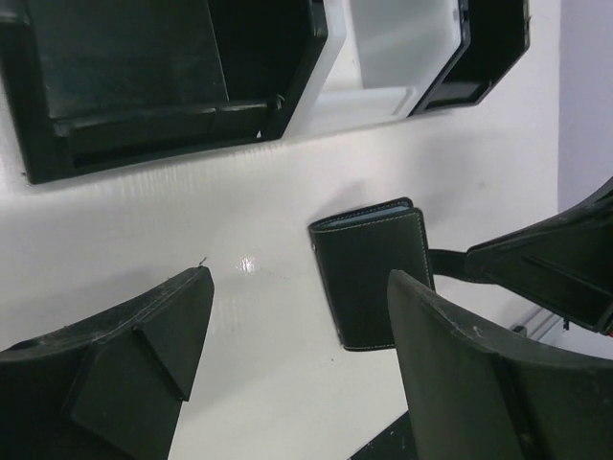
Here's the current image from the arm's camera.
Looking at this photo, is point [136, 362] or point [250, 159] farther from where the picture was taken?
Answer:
point [250, 159]
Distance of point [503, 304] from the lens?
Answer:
19.8 inches
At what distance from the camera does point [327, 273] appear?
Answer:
10.7 inches
